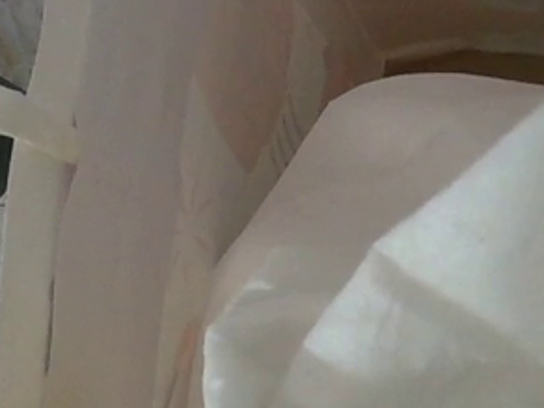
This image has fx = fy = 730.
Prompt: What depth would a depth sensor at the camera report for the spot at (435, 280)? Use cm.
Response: 5.6 centimeters

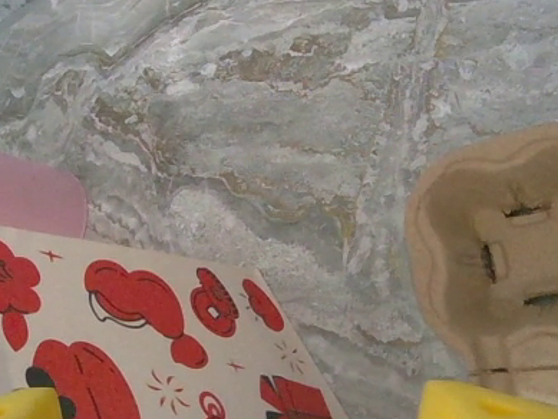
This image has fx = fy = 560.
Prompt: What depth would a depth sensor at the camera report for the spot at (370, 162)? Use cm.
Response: 37.3 centimeters

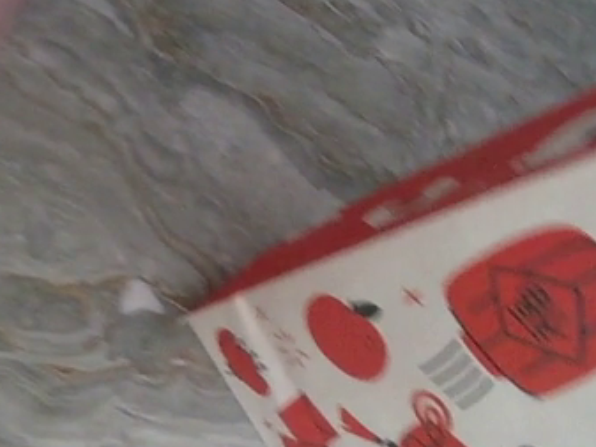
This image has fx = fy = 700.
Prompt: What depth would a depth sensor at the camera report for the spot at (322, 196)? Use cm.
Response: 43.0 centimeters

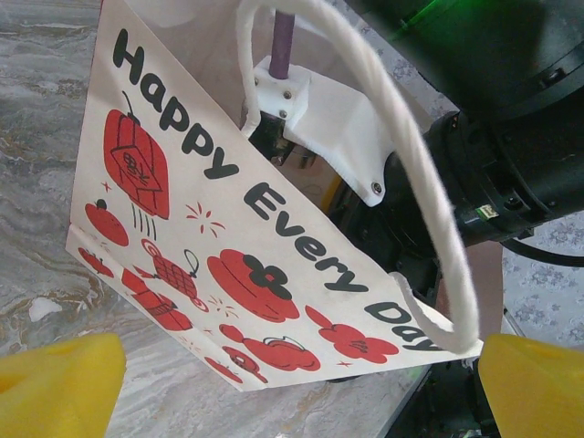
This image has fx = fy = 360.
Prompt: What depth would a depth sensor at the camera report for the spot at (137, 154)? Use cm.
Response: 15.9 centimeters

